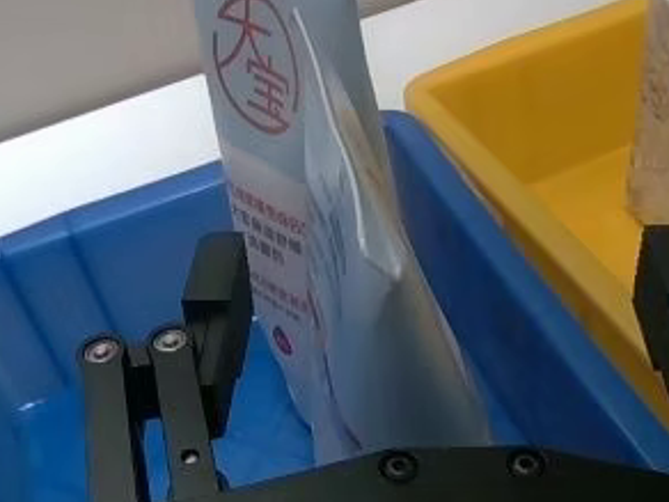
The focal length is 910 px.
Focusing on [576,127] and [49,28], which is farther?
[49,28]

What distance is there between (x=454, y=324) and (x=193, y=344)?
6.93 inches

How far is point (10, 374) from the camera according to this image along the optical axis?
1.103 ft

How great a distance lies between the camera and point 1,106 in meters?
0.497

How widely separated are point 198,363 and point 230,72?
0.105 metres

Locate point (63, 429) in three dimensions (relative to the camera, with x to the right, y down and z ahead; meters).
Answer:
(-0.096, 0.062, 0.338)

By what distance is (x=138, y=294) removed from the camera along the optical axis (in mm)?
335

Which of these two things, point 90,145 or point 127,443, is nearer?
point 127,443

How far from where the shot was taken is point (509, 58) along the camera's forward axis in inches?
13.66

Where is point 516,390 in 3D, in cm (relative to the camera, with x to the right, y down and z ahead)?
(5.7, 4.3, 28.2)

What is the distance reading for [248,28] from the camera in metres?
0.226

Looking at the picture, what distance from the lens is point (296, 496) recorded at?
0.395 ft

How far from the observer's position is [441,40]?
0.504 m

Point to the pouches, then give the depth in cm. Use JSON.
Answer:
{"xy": [280, 195], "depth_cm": 24.2}

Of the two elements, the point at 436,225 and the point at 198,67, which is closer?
the point at 436,225

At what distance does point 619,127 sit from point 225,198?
7.20 inches

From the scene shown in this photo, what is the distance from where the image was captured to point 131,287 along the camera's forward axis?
0.333 m

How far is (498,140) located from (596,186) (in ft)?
0.169
